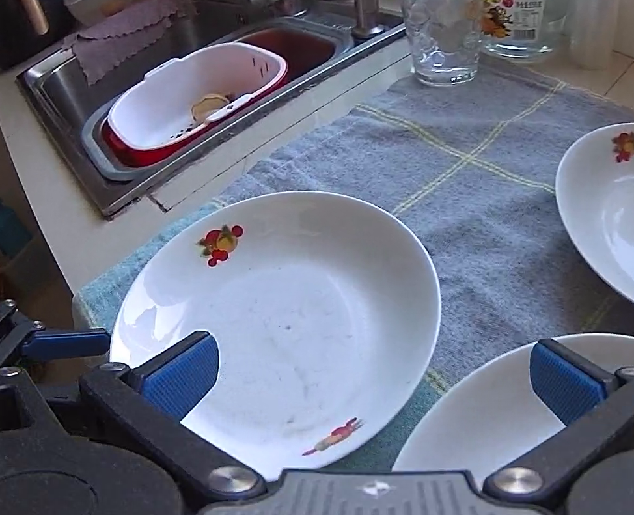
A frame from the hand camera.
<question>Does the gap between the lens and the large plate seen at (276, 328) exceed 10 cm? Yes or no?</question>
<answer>yes</answer>
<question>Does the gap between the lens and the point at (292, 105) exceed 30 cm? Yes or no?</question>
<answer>yes</answer>
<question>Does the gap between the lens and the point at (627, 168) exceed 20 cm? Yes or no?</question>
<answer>yes</answer>
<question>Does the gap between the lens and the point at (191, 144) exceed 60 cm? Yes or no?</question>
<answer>no</answer>
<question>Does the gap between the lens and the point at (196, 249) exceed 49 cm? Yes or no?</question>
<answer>no</answer>
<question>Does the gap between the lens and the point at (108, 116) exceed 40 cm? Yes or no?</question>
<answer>yes</answer>
